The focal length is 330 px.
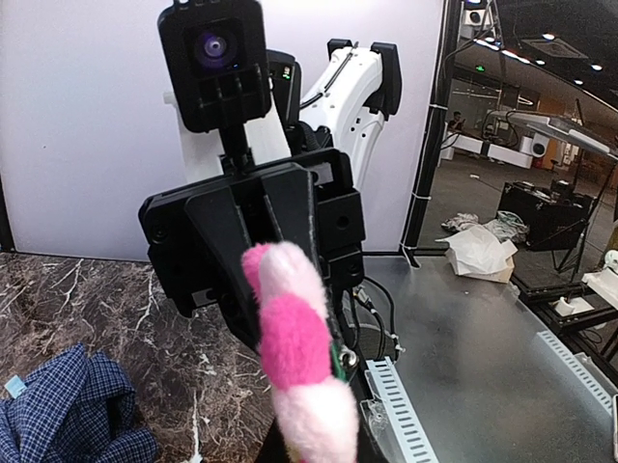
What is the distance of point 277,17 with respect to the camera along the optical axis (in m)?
0.535

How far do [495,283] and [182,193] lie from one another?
762mm

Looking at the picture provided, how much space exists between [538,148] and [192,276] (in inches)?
27.24

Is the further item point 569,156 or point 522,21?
point 569,156

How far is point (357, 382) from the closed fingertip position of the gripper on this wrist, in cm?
36.2

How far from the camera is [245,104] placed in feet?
0.389

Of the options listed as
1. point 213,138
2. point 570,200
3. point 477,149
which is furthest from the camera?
point 570,200

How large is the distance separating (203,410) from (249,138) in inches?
13.31

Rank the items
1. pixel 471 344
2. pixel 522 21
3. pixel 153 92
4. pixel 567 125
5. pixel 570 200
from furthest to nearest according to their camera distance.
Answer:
pixel 522 21, pixel 570 200, pixel 153 92, pixel 471 344, pixel 567 125

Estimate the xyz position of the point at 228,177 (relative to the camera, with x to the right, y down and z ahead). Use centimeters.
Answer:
(-3.3, -2.3, 14.2)

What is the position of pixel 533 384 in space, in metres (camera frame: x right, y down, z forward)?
(0.364, 0.246, 0.400)

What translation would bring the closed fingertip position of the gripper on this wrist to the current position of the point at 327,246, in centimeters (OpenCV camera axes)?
(0.9, -4.6, 6.9)

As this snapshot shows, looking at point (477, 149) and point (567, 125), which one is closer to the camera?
point (567, 125)

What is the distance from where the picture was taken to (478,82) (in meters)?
3.996

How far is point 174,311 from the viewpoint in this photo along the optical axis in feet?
1.663

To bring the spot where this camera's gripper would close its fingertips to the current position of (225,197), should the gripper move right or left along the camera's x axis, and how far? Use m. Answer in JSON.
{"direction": "left", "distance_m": 0.033}

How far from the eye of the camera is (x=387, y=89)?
1.351ft

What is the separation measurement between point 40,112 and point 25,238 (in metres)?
0.323

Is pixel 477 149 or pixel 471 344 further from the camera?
pixel 477 149

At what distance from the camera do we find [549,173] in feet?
14.676

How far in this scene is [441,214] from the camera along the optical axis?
3.319 m

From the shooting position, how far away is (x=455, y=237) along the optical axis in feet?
2.378

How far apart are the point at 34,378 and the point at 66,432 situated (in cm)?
6.7

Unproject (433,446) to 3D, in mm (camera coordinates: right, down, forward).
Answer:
(153, 258, 317)

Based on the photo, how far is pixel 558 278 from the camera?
7.768ft

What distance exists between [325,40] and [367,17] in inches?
3.90

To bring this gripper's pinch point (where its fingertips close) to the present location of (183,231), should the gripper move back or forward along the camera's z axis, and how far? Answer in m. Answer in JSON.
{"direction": "forward", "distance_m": 0.042}
